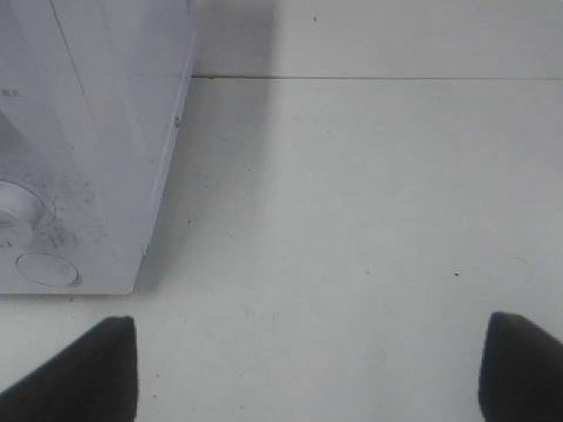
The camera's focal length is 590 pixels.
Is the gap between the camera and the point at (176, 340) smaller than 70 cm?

Yes

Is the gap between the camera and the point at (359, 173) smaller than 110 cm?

Yes

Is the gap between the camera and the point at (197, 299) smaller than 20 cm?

No

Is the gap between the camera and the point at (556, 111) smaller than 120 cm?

Yes

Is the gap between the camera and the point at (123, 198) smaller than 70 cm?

Yes

